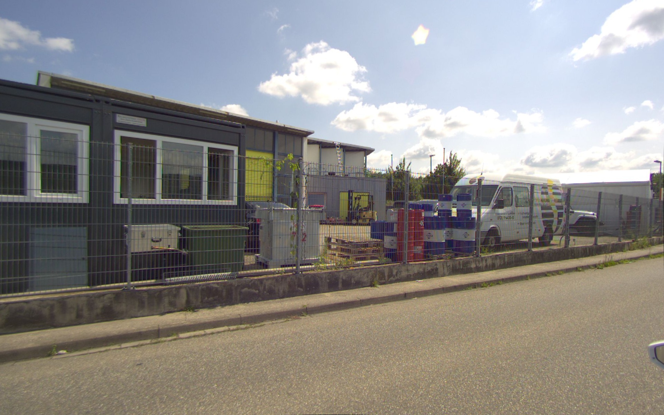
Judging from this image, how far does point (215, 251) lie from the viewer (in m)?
5.39

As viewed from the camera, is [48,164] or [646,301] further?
[646,301]

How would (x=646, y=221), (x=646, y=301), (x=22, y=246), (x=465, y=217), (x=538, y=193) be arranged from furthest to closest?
1. (x=646, y=221)
2. (x=538, y=193)
3. (x=465, y=217)
4. (x=646, y=301)
5. (x=22, y=246)

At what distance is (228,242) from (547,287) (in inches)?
243

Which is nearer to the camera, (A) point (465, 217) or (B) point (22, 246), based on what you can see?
(B) point (22, 246)

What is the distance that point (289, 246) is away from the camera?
656cm

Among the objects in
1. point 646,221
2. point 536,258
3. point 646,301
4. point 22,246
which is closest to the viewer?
point 22,246

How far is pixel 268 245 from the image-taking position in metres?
6.48

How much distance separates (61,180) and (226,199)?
7.91ft

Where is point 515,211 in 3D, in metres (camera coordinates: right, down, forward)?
(5.95, 0.03, 11.23)

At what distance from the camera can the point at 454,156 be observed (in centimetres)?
3476

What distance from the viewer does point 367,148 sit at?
30.3m

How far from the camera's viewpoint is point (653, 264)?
9786 millimetres

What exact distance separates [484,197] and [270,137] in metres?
16.6

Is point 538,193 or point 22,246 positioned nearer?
point 22,246

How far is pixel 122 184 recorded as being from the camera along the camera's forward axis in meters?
4.53

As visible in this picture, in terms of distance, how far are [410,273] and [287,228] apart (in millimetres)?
2768

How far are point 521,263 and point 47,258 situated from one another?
32.7ft

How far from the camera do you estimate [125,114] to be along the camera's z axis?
517 centimetres

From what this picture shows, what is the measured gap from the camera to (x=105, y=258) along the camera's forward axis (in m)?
4.94

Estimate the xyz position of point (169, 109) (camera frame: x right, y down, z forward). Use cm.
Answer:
(-270, -158, 557)

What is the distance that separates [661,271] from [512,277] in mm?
4397

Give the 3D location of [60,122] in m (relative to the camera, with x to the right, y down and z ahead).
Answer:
(-3.75, -1.15, 4.65)
